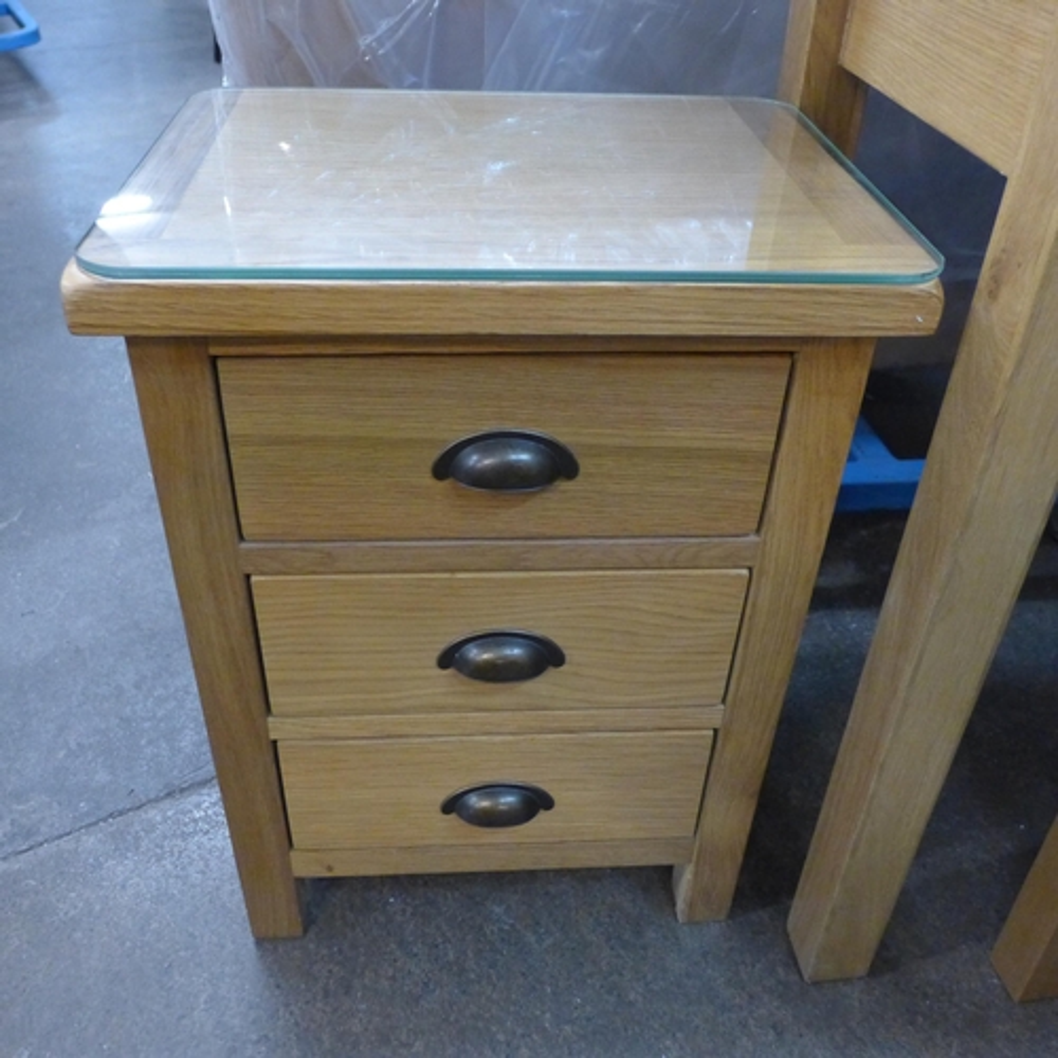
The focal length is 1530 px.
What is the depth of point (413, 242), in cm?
84.4
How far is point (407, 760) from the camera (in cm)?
105.2
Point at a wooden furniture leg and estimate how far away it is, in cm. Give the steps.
Position in the image: (219, 614)
Opposite edges: (163, 339), (278, 936)
Apparent size = sqrt((278 - 163)^2 + (936 - 339)^2) = 608 px
Real size ≈ 37.4 cm
Distance from the camera = focal length * real size / apparent size = 1530 * 37.4 / 608 = 94.1 cm
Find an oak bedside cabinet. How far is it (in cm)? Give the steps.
Position in the image: (496, 458)
Opposite edges: (458, 870), (527, 96)
Apparent size = sqrt((527 - 458)^2 + (870 - 96)^2) = 777 px
Real size ≈ 47.0 cm
Distance from the camera = focal length * real size / apparent size = 1530 * 47.0 / 777 = 92.5 cm
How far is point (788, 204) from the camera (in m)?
0.918
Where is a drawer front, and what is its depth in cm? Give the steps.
Position in the image: (439, 403)
Opposite edges: (231, 449), (773, 441)
Apparent size = sqrt((773 - 231)^2 + (449 - 441)^2) = 542 px
Real size ≈ 31.5 cm
Distance from the camera = focal length * real size / apparent size = 1530 * 31.5 / 542 = 88.9 cm
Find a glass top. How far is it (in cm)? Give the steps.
Position in the image: (502, 191)
Opposite edges: (121, 191), (940, 261)
Apparent size = sqrt((940 - 121)^2 + (261 - 191)^2) = 822 px
Real size ≈ 49.0 cm
Distance from the camera = focal length * real size / apparent size = 1530 * 49.0 / 822 = 91.2 cm
